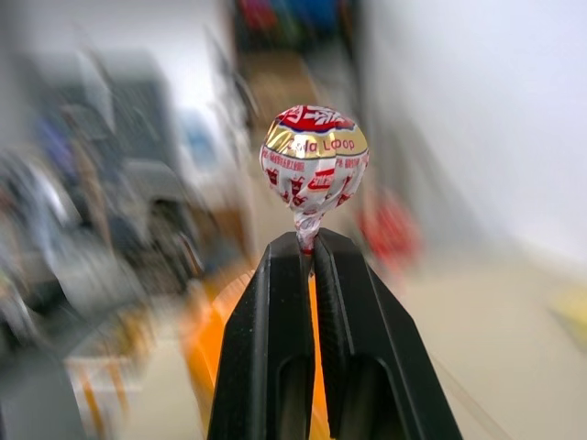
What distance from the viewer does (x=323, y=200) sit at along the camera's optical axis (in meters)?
0.092

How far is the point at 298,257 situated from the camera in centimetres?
8.1

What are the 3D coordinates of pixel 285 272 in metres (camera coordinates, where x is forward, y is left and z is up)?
(0.074, 0.001, -0.011)

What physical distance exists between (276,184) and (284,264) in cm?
2.5

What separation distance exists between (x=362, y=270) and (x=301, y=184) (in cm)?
2.7

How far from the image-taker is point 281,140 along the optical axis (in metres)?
0.092

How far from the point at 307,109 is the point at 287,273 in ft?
0.153

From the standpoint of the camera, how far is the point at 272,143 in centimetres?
9.4

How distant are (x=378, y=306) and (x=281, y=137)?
4.8cm

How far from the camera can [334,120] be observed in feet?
0.308

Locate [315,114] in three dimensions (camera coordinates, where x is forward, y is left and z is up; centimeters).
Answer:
(9.5, -0.7, 2.8)

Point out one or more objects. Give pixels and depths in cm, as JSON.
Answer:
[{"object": "lollipop", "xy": [314, 157], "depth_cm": 8.7}]

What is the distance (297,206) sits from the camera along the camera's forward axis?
0.302ft

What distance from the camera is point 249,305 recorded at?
68mm

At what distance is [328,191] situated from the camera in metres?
0.091
